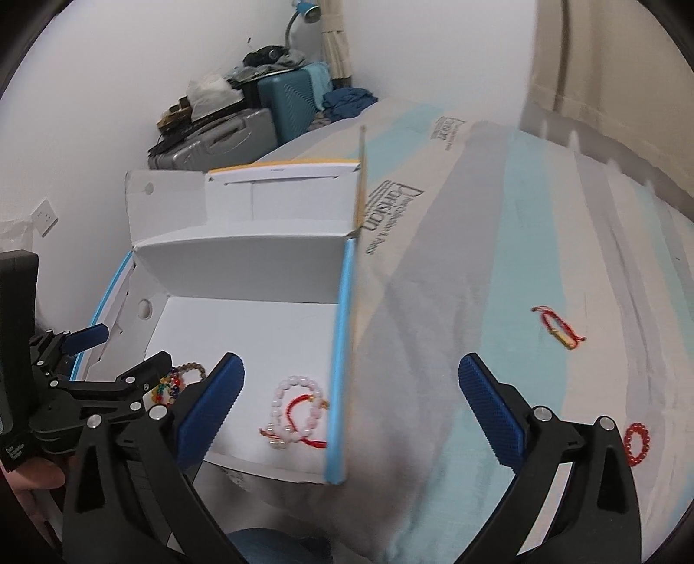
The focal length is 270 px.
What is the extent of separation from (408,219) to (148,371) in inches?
18.81

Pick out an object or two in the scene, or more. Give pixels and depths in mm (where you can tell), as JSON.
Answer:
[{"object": "red-and-gold cord bracelet", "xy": [558, 332]}, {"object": "red bead bracelet", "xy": [637, 443]}, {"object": "red cord bracelet", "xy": [303, 411]}, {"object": "bed", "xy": [499, 243], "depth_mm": 447}]

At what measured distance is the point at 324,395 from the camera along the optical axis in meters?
0.286

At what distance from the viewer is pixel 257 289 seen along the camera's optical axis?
0.358 metres

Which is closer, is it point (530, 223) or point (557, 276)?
point (557, 276)

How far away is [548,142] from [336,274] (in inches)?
43.60

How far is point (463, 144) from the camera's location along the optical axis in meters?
0.776

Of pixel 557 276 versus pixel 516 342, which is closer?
pixel 516 342

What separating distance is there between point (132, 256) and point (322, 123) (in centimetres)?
95.6

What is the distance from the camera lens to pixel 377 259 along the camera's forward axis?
0.423m

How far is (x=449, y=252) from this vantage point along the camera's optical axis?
43.3cm

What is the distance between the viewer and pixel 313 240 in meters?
0.286

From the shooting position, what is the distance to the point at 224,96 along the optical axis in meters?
0.676

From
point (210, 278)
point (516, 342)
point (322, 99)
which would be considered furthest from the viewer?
point (322, 99)

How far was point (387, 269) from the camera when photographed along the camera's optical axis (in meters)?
0.407

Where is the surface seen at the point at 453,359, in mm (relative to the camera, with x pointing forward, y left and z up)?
(304, -122, -95)

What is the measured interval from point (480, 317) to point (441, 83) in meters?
1.094

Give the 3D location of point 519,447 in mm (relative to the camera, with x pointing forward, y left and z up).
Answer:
(55, -48, -48)
